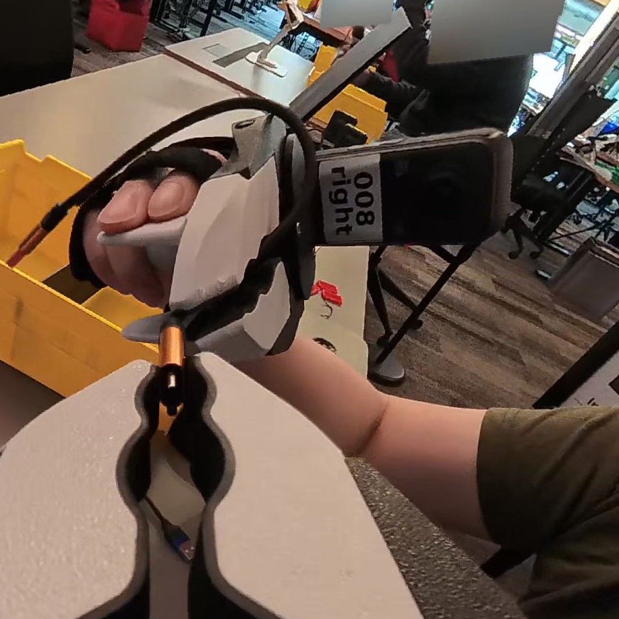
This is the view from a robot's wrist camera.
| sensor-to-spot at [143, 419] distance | 0.097 meters |
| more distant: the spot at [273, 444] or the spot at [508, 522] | the spot at [508, 522] |
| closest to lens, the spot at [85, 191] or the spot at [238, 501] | the spot at [238, 501] |
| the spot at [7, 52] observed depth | 1.319 meters |
